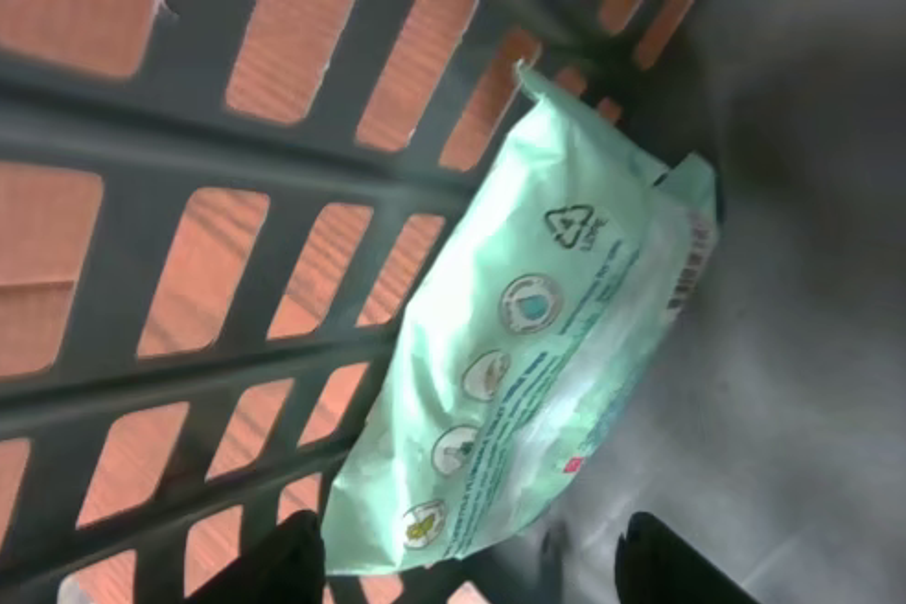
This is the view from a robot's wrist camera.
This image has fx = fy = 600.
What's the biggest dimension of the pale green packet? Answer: Roughly 10 cm.
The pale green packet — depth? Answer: I'd estimate 12 cm.
